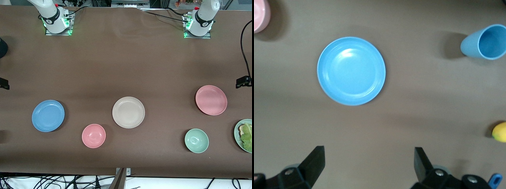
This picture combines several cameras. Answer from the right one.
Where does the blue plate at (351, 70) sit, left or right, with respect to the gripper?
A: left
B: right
A
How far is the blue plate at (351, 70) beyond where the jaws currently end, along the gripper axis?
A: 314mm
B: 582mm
A
